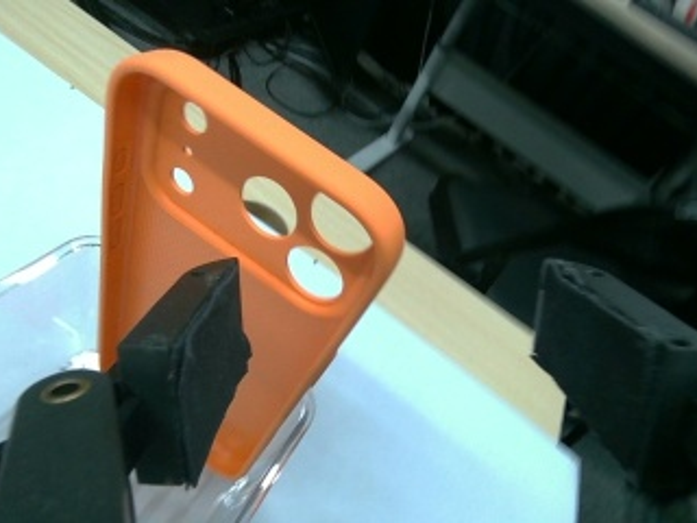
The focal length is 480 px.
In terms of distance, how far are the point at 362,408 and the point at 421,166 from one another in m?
1.510

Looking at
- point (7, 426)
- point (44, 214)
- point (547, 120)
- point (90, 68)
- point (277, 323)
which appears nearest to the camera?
point (277, 323)

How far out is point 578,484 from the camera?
0.270 m

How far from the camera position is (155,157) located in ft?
0.407

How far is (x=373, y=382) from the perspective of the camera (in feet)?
0.842

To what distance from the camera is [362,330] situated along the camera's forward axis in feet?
0.908

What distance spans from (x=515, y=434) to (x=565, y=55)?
1536 millimetres

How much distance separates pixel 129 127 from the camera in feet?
0.375

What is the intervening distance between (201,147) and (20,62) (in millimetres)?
279

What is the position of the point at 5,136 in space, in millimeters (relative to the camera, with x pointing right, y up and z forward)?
(-193, 71, 265)

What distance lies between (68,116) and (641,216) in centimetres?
53.4

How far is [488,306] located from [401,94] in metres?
1.674

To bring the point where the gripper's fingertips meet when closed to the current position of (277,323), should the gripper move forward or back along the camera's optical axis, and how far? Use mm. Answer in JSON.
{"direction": "forward", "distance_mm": 24}

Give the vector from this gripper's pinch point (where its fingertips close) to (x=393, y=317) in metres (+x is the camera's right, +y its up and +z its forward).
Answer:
(0.018, -0.028, 0.179)

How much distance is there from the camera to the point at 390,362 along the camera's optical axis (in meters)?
0.269

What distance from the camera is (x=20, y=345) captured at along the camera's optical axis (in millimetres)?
200

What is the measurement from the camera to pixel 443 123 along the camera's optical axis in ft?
5.911

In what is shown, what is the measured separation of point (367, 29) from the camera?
1.457 m

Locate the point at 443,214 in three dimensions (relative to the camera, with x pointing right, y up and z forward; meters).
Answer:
(0.168, 0.083, 0.840)

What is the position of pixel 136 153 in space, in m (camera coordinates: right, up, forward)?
(-0.055, 0.028, 0.122)

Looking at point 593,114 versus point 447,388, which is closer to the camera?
point 447,388

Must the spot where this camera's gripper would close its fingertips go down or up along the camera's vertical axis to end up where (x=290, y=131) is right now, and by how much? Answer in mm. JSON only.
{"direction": "up", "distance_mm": 33}

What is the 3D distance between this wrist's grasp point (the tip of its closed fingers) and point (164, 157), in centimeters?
6.7

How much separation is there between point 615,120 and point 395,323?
1.571 m

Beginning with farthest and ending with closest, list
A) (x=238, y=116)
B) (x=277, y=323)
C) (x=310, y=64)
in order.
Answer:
(x=310, y=64) > (x=277, y=323) > (x=238, y=116)

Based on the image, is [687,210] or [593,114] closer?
[687,210]

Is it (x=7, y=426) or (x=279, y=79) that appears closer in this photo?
(x=7, y=426)
